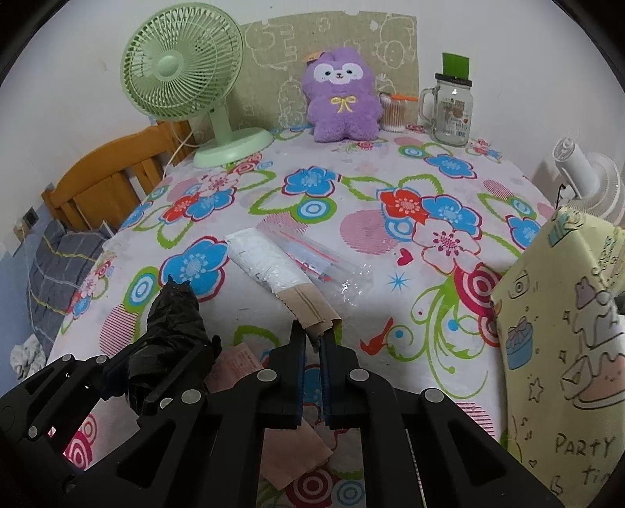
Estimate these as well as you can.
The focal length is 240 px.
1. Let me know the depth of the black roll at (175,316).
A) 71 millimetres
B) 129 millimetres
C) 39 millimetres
B) 129 millimetres
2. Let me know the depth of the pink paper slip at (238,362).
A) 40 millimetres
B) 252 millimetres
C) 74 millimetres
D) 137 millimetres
D) 137 millimetres
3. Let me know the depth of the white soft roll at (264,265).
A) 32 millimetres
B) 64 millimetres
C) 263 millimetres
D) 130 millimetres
D) 130 millimetres
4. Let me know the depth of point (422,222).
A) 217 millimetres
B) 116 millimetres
A) 217 millimetres
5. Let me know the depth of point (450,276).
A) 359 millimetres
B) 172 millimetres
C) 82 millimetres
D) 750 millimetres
B) 172 millimetres
